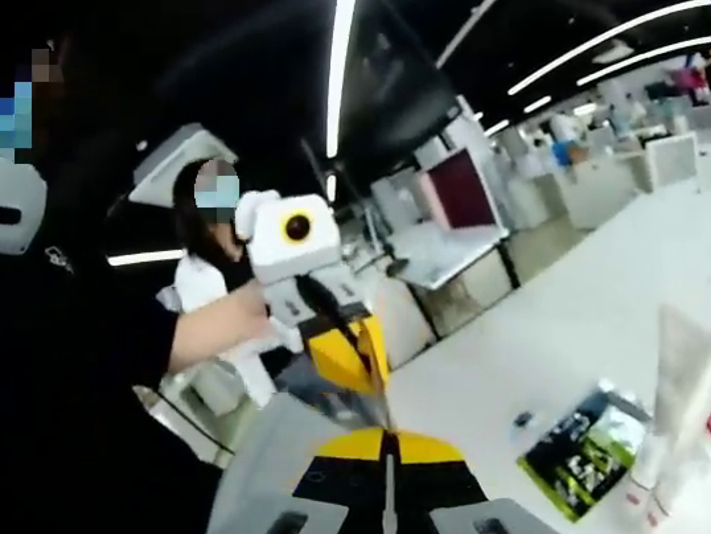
Prompt: Can you tell how far the spot at pixel 308,76 is from the camera? In inches, please. Return JSON.
Response: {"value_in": 93.9}

Prompt: How far off is the spot at pixel 446,159 from whoever took this picture? In inches, please. Return JSON.
Response: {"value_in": 27.9}

Prompt: How far from the camera would you say the spot at pixel 555,436 is? In inches, please. Return JSON.
Response: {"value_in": 8.3}

Prompt: the depth at the spot at pixel 409,126? In inches, please. Return JSON.
Response: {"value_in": 25.8}

Prompt: Camera distance of the spot at pixel 601,405? In inches, please. Return JSON.
Response: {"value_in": 7.8}

Prompt: From the camera, how far is the spot at pixel 534,308? In inches, please. Return JSON.
Response: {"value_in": 19.3}

Prompt: the depth at the spot at pixel 570,340? In inches, please. Return JSON.
Response: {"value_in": 13.4}

Prompt: Distance, the spot at pixel 409,126 to the spot at pixel 555,436? In inches, please. Return JSON.
Response: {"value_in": 28.4}

